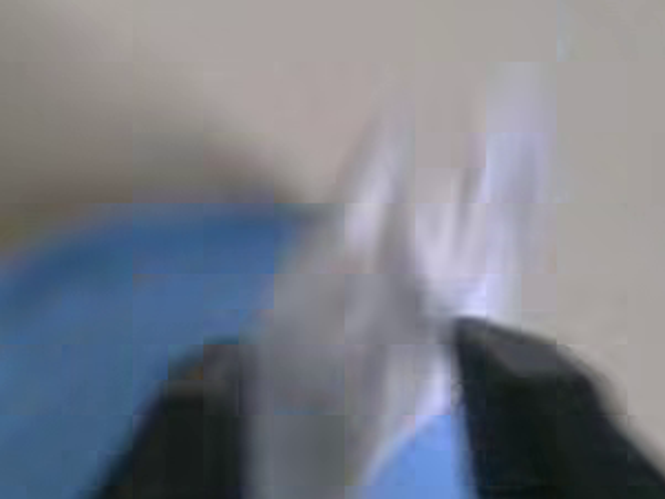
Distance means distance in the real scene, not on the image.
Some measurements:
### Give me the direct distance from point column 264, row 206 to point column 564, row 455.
About 14.6 centimetres apart.

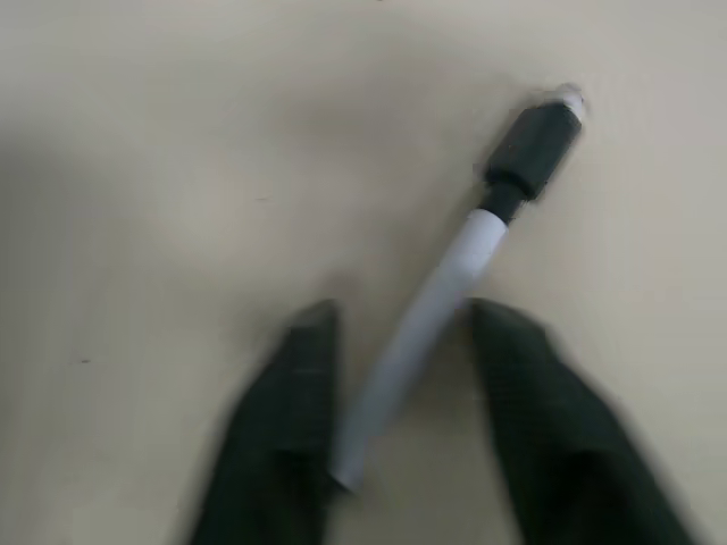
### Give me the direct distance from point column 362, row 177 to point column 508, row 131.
About 3.8 centimetres apart.

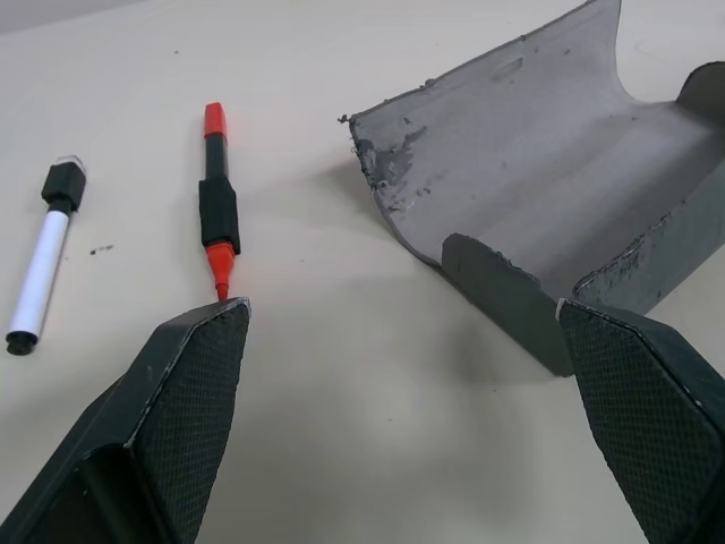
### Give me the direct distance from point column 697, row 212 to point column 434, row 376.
About 9.3 centimetres apart.

